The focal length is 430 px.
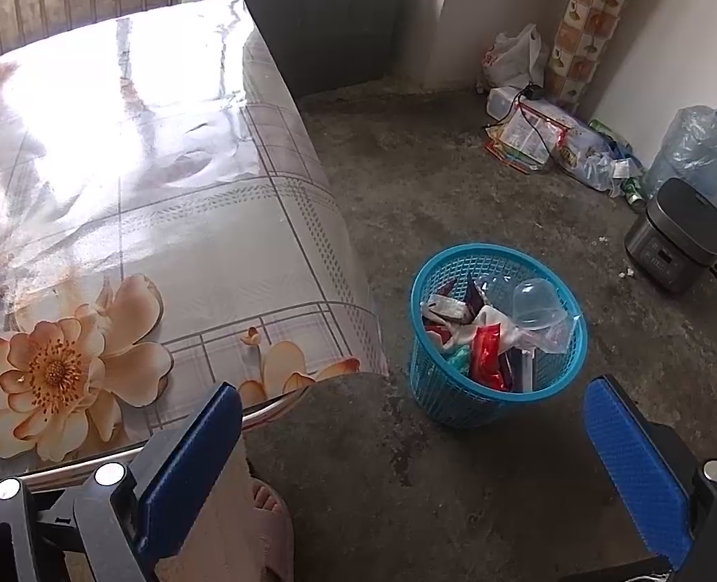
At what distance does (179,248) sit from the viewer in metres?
0.212

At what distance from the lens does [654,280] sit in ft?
2.975

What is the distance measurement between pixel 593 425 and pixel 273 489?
0.573 metres

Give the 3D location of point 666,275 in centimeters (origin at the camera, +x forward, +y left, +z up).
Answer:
(83.7, -74.5, 2.9)

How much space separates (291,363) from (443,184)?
3.080 ft

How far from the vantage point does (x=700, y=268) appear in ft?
2.536

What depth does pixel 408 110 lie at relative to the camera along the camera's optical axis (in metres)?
1.253

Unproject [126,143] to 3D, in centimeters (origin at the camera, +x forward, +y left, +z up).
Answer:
(26.4, 17.2, 10.3)

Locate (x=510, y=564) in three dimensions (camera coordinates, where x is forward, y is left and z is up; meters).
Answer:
(0.519, -0.214, -0.421)

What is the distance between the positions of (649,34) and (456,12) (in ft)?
2.295

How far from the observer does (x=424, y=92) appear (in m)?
1.348

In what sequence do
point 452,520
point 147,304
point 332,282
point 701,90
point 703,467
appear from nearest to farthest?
point 703,467, point 147,304, point 332,282, point 452,520, point 701,90

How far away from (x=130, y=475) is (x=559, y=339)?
0.568 metres

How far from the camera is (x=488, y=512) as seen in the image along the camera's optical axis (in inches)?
22.51

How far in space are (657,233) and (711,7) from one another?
858 millimetres

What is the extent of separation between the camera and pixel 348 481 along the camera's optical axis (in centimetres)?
59.2

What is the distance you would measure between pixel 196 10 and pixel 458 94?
44.98 inches

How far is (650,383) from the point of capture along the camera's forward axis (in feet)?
2.373

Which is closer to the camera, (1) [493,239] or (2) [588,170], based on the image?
(1) [493,239]

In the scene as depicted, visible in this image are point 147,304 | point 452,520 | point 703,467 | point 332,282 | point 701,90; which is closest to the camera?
point 703,467

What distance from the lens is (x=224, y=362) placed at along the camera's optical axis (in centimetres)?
17.6

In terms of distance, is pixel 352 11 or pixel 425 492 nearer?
pixel 425 492

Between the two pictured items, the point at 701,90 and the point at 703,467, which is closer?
the point at 703,467
